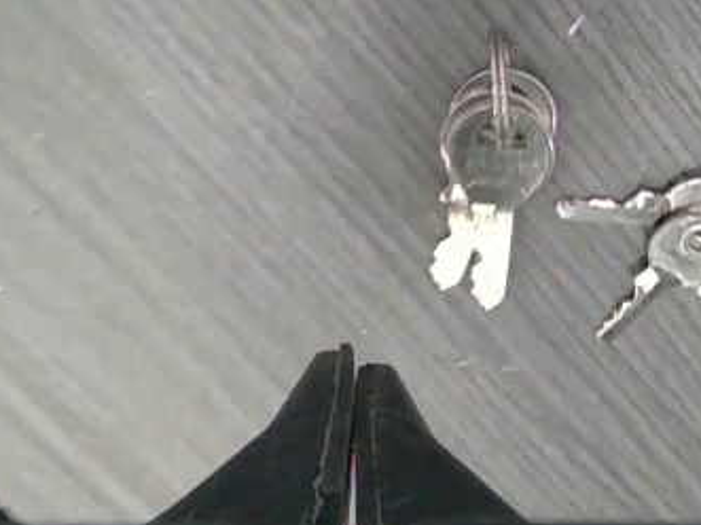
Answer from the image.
[request] Tell me the distance between the camera and the point at 113,274.
[reply] 19.2 cm
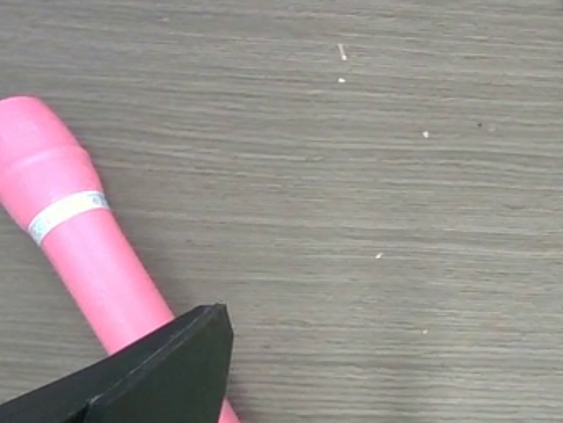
[request] Tell me the distance between the camera and the point at 216,394.
[reply] 14.5 cm
